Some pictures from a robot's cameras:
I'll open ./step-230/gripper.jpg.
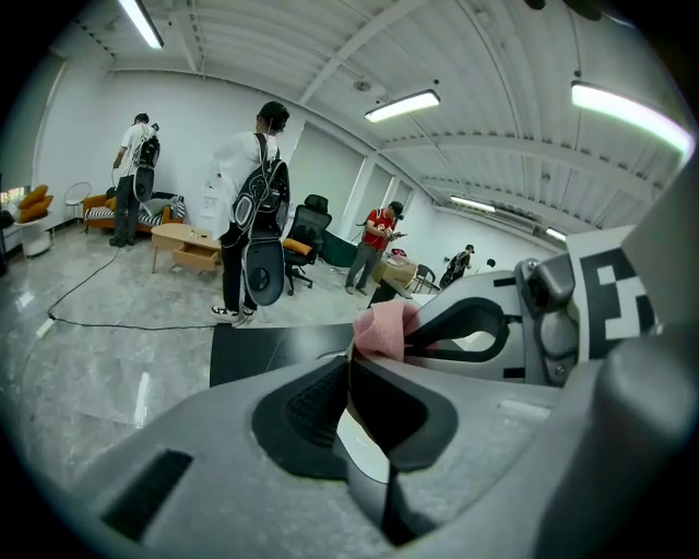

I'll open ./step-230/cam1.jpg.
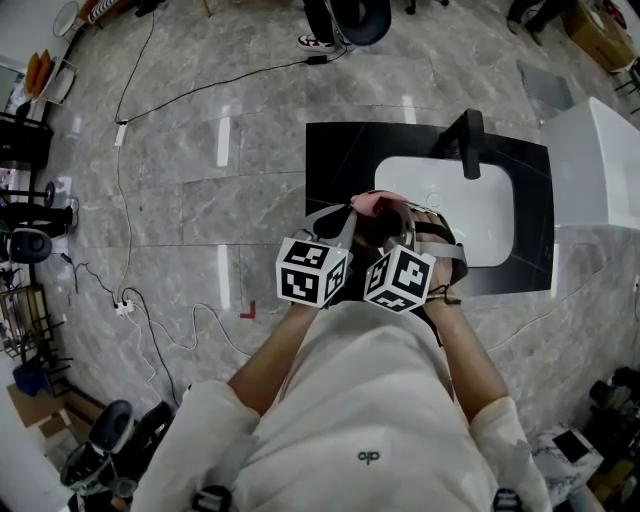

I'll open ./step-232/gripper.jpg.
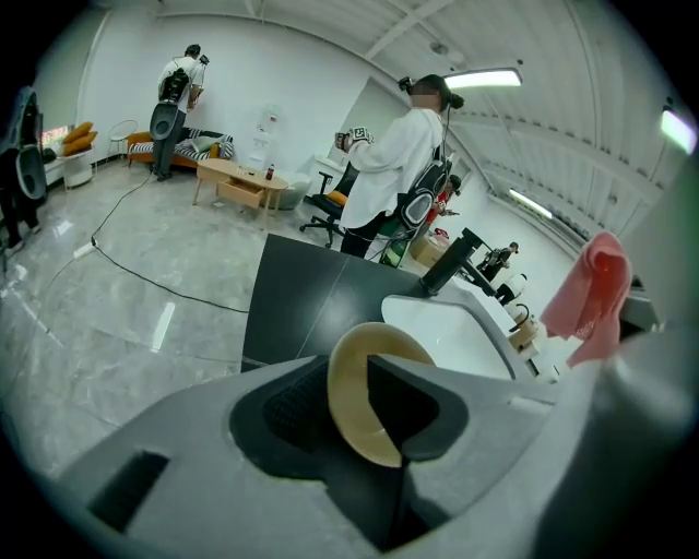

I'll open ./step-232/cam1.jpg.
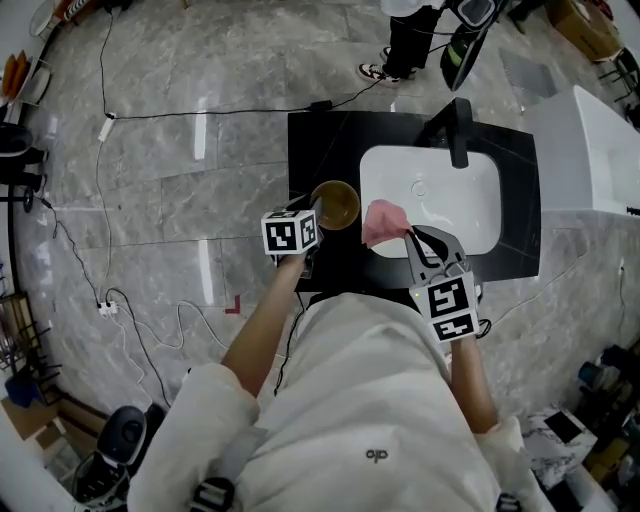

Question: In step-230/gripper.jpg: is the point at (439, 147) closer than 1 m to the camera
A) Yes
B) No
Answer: B

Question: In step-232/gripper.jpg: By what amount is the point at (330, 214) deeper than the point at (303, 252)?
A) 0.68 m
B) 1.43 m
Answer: B

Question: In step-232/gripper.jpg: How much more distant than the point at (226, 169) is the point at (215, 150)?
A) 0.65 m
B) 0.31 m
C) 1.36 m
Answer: B

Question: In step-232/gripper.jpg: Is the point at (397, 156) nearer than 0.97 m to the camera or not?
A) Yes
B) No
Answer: A

